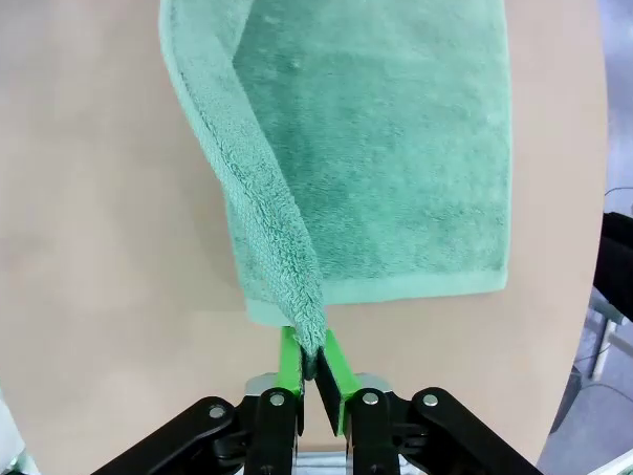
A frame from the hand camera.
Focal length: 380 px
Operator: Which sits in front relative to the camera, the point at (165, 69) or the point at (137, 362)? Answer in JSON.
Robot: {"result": "point at (165, 69)"}
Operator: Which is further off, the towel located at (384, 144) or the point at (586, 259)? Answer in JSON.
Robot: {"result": "point at (586, 259)"}
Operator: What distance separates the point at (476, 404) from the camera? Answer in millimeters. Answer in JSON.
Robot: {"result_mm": 317}
